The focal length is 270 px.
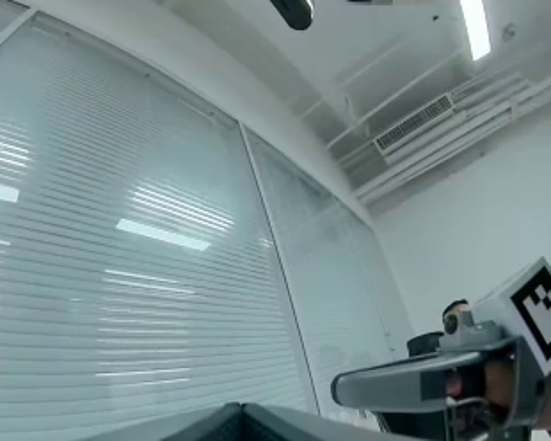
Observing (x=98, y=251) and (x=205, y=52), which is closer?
(x=98, y=251)

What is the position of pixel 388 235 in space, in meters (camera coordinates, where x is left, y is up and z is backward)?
(-1.345, -0.154, -3.148)

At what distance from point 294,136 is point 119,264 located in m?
2.068

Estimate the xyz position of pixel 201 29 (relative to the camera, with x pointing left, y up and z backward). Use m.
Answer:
(0.551, 1.608, -1.995)

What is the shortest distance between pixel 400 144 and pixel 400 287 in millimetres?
1498

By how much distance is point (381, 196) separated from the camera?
3.443 m

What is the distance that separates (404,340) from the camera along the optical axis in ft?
6.531

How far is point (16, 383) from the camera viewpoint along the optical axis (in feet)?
0.801

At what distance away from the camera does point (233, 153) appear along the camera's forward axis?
48.67 inches

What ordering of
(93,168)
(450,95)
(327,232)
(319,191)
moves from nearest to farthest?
(93,168)
(327,232)
(319,191)
(450,95)

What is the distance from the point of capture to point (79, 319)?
1.256 feet

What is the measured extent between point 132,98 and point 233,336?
0.880 metres

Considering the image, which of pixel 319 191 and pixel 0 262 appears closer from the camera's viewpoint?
pixel 0 262

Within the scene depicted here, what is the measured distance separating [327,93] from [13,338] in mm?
2966

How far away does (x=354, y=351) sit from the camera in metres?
1.163

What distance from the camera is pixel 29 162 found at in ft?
1.453

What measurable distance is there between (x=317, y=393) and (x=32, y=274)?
0.873 meters

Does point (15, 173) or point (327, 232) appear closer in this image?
point (15, 173)

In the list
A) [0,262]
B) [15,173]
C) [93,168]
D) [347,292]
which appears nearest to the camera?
[0,262]

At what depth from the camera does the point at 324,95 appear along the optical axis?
8.777 feet

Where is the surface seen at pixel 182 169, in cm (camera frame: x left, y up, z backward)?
(30.6, 17.6, -86.3)

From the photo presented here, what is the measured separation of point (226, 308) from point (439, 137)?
2.985 m

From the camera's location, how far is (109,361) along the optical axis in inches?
15.14
